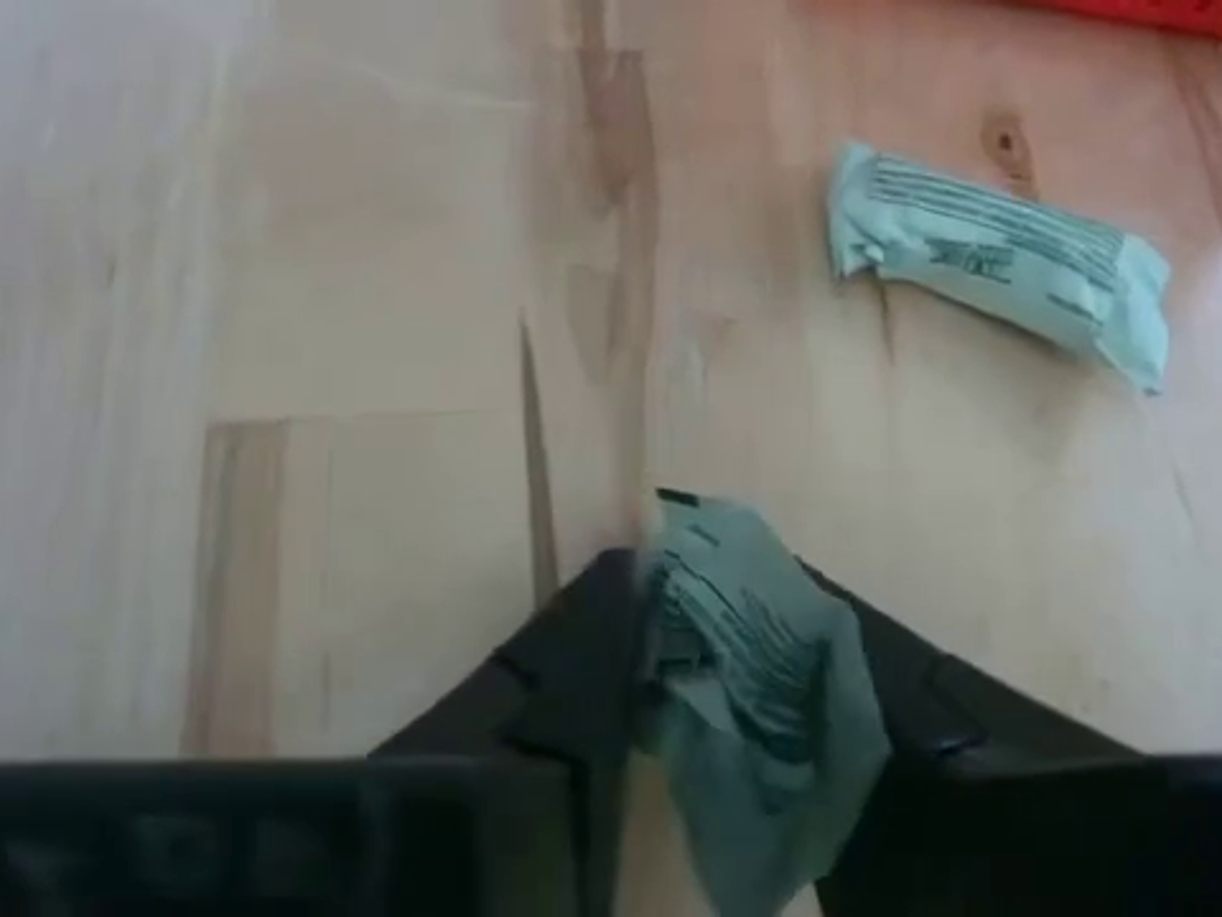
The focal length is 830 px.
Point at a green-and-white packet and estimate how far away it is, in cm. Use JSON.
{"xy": [1022, 258], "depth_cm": 12.2}
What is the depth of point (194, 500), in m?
0.109
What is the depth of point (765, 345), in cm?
12.4
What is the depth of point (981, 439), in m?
0.123
